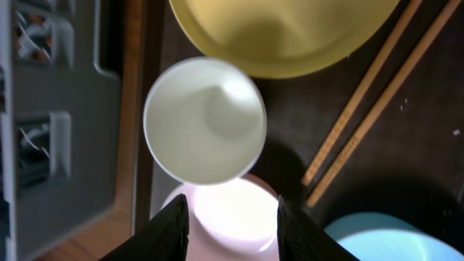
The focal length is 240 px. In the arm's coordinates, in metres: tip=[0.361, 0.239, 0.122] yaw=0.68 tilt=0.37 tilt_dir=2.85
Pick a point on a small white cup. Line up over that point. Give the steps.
Small white cup: at (205, 111)
Where the gripper would land: (260, 150)
Offset right in the picture ≈ -0.049 m
Offset up in the picture ≈ 0.036 m
Picture right, in the arm's axes = (cos(yaw), sin(yaw)) = (cos(0.68), sin(0.68)) = (0.778, 0.629)
Picture up, in the arm's axes = (-sin(yaw), cos(yaw)) = (-0.629, 0.778)
Move = offset right * picture right + offset up * picture up = -0.049 * (0.778, 0.629) + 0.036 * (-0.629, 0.778) = (-0.061, -0.003) m
New position = tip + move = (0.361, 0.239) + (-0.061, -0.003) = (0.300, 0.236) m
Length of the move = sqrt((-0.061)^2 + (-0.003)^2) = 0.061 m
Lined up before the move (within 0.02 m)? 0.061 >= 0.02, so no
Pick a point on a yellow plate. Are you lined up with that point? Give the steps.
Yellow plate: at (283, 38)
Where the gripper would land: (260, 150)
Offset right in the picture ≈ 0.017 m
Offset up in the picture ≈ 0.098 m
Picture right, in the arm's axes = (cos(yaw), sin(yaw)) = (cos(0.68), sin(0.68)) = (0.778, 0.629)
Picture up, in the arm's axes = (-sin(yaw), cos(yaw)) = (-0.629, 0.778)
Move = offset right * picture right + offset up * picture up = 0.017 * (0.778, 0.629) + 0.098 * (-0.629, 0.778) = (-0.048, 0.087) m
New position = tip + move = (0.361, 0.239) + (-0.048, 0.087) = (0.313, 0.326) m
Length of the move = sqrt((-0.048)^2 + 0.087^2) = 0.099 m
Lined up (within 0.02 m)? 0.099 >= 0.02, so no
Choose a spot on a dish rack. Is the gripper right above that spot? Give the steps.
Dish rack: at (60, 91)
Where the gripper would land: (260, 150)
Offset right in the picture ≈ -0.151 m
Offset up in the picture ≈ 0.052 m
Picture right, in the arm's axes = (cos(yaw), sin(yaw)) = (cos(0.68), sin(0.68)) = (0.778, 0.629)
Picture up, in the arm's axes = (-sin(yaw), cos(yaw)) = (-0.629, 0.778)
Move = offset right * picture right + offset up * picture up = -0.151 * (0.778, 0.629) + 0.052 * (-0.629, 0.778) = (-0.150, -0.055) m
New position = tip + move = (0.361, 0.239) + (-0.150, -0.055) = (0.211, 0.184) m
Length of the move = sqrt((-0.150)^2 + (-0.055)^2) = 0.160 m
Lined up (within 0.02 m)? 0.160 >= 0.02, so no
